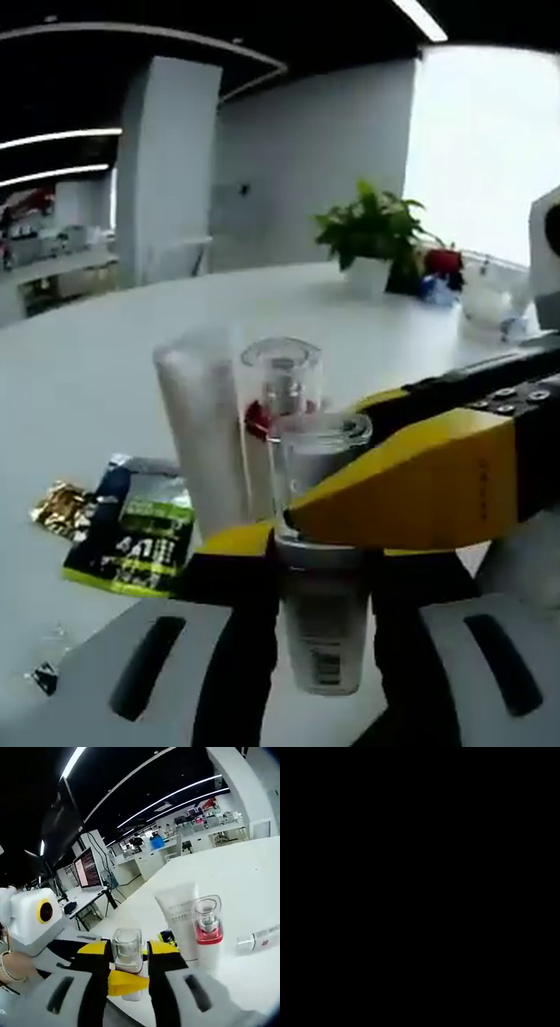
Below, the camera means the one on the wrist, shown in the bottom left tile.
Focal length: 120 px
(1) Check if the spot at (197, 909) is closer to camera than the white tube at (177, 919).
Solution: yes
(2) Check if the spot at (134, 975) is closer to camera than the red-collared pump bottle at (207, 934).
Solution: yes
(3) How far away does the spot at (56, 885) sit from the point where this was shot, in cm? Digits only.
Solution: 120.7
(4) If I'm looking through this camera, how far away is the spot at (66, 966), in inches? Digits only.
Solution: 3.5
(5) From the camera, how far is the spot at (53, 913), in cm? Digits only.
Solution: 11.8
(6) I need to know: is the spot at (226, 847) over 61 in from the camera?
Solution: no
